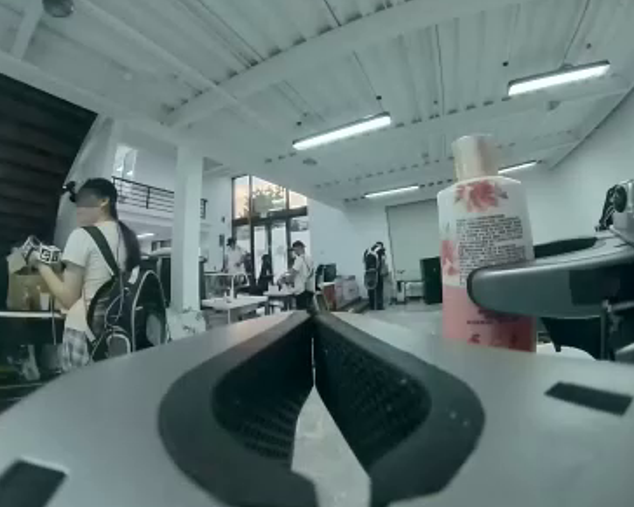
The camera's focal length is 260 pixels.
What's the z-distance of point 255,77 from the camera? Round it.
1.9 metres
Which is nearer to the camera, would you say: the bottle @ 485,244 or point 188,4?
the bottle @ 485,244
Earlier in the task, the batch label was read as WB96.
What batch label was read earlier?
The batch label was WB96.
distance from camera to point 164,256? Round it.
3.0 metres
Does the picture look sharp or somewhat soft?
The picture looks somewhat soft, with little fine detail in the background.
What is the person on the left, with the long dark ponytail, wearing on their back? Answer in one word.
Backpack
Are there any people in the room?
Yes, there are several people in the room.
